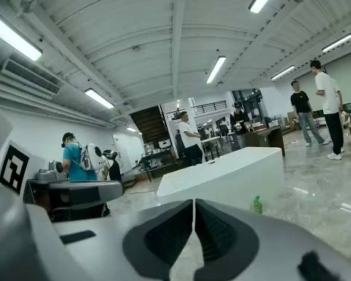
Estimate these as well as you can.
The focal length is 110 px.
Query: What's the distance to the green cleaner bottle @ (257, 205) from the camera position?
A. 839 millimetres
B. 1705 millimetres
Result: A.
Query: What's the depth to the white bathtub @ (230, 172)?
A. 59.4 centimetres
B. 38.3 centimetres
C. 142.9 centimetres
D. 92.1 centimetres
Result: D.
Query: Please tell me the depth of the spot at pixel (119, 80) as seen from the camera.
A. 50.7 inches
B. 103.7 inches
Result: B.
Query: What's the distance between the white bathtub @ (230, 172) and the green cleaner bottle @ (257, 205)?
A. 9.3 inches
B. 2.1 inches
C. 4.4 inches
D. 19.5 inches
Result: D.
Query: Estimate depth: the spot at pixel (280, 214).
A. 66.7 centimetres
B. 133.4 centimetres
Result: A.
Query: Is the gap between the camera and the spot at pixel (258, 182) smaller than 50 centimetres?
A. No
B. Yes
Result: A.
